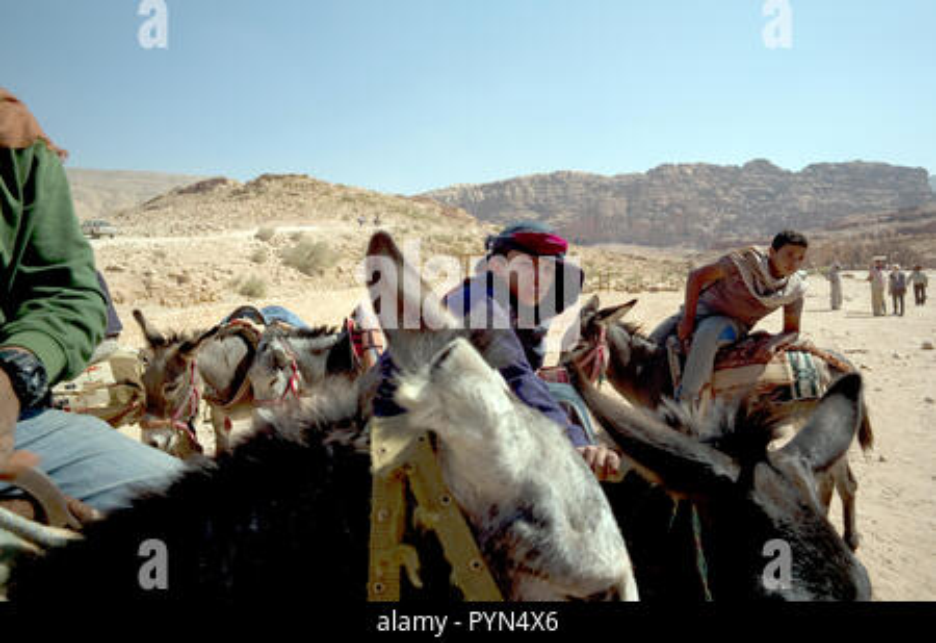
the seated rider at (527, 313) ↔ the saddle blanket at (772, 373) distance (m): 1.6
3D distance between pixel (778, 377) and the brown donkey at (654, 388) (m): 0.6
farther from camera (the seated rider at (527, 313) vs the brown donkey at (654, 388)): brown donkey
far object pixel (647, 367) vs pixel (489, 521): pixel (647, 367)
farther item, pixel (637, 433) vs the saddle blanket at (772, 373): saddle blanket at (772, 373)
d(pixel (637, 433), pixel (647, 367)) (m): 2.3
